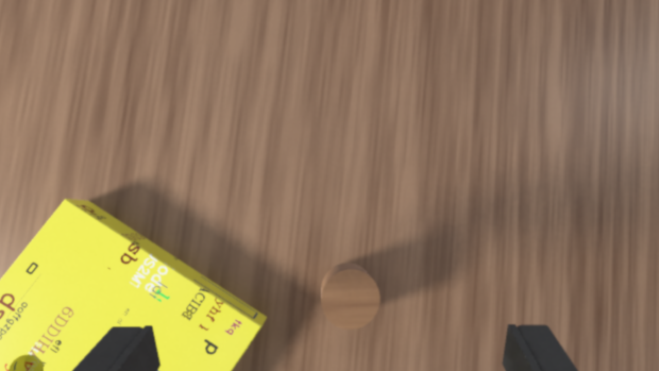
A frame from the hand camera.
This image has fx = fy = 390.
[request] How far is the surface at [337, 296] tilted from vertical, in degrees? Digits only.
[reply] 90
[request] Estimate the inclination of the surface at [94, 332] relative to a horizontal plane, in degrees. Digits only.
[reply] 0
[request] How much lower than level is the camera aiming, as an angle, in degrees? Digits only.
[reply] 85
